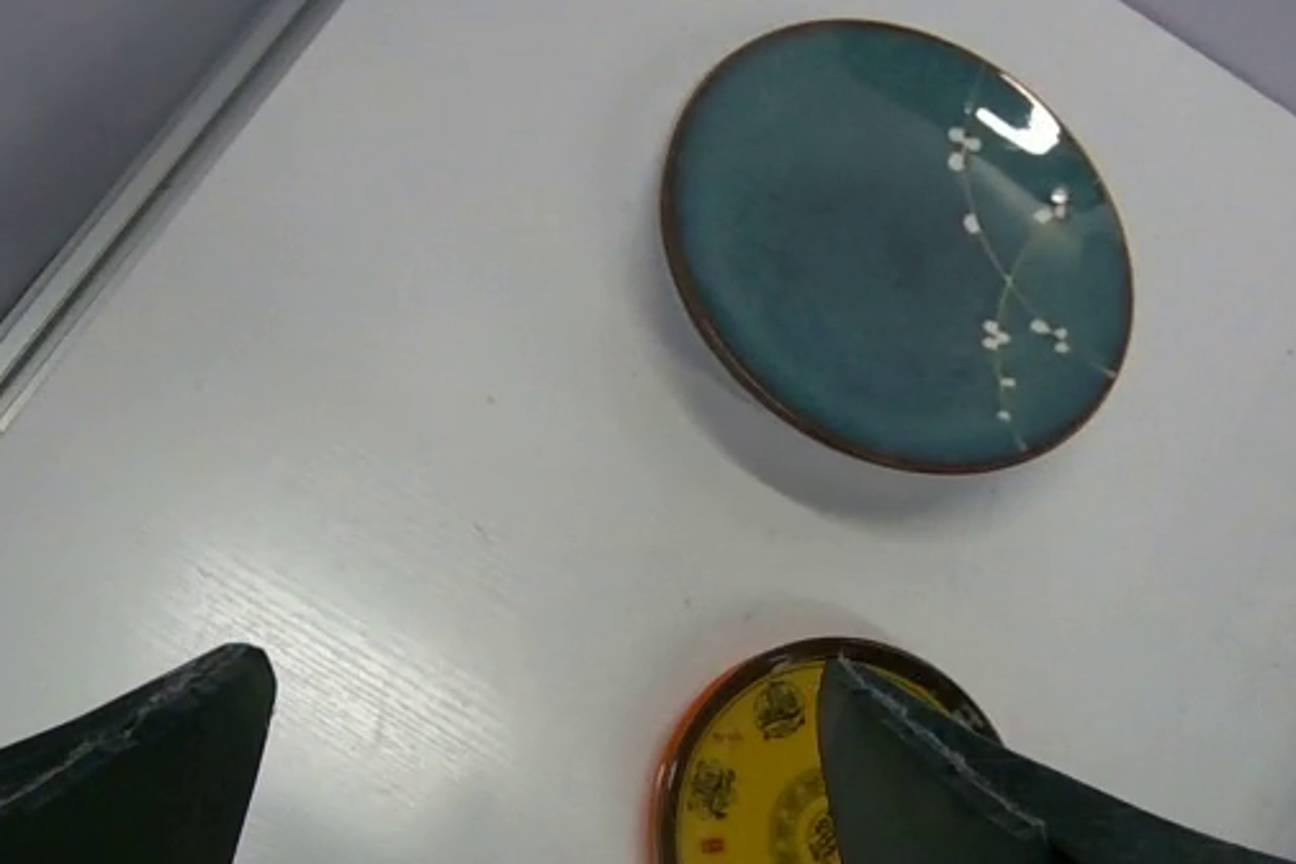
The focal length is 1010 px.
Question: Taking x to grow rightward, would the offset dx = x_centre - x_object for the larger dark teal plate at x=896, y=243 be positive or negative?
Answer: negative

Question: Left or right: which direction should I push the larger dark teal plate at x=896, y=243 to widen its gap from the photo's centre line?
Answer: right

